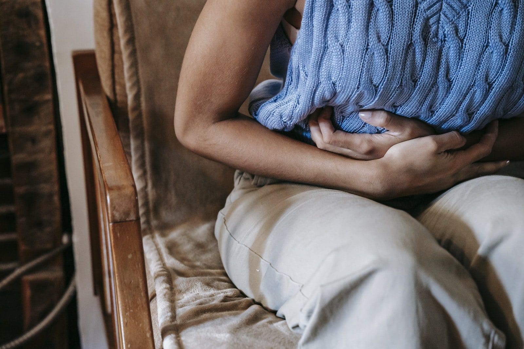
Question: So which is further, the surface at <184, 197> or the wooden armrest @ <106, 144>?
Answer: surface at <184, 197>

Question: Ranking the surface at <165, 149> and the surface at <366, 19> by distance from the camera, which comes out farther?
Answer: surface at <165, 149>

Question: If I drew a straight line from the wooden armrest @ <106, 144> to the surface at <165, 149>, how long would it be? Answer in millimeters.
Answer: 222

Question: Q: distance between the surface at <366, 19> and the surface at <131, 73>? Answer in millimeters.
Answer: 458

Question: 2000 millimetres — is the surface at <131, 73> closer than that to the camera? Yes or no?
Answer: Yes.

